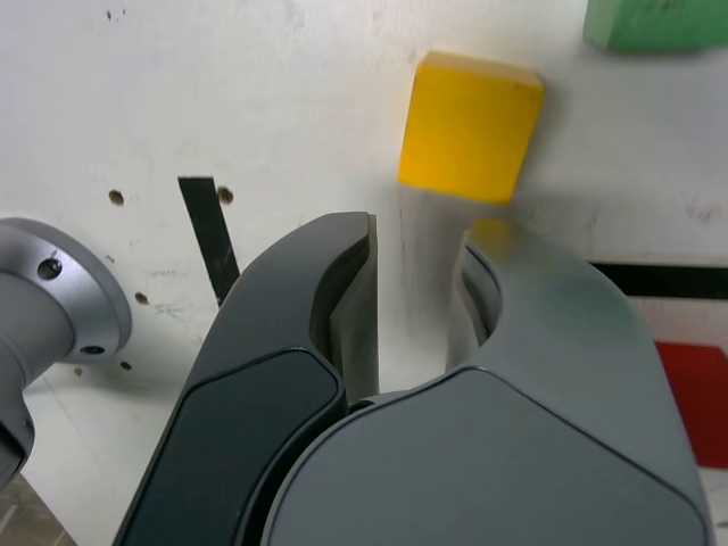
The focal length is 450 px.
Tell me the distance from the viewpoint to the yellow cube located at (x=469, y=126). about 14.4 centimetres
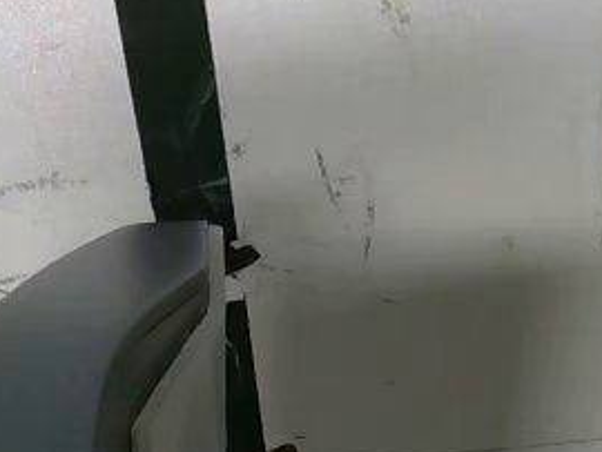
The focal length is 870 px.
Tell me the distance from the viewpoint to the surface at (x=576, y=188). about 22.8 centimetres
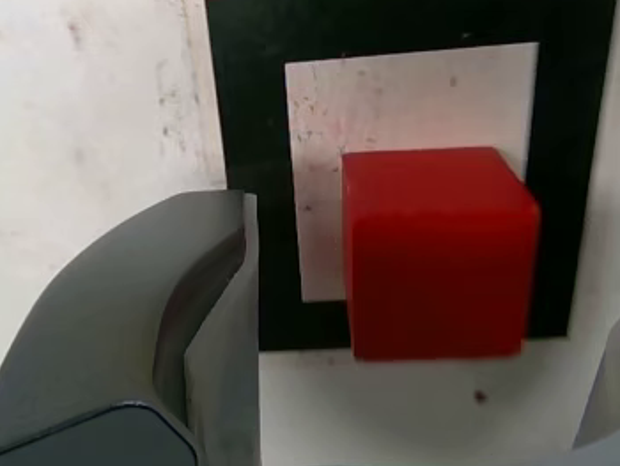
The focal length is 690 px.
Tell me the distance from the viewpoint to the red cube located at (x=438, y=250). about 15.7 centimetres
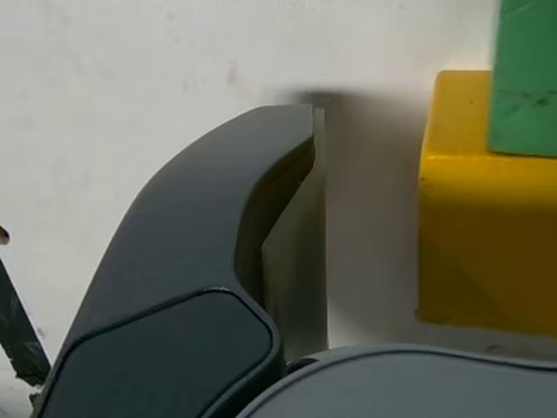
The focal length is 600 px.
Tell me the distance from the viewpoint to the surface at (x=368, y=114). about 14.6 centimetres
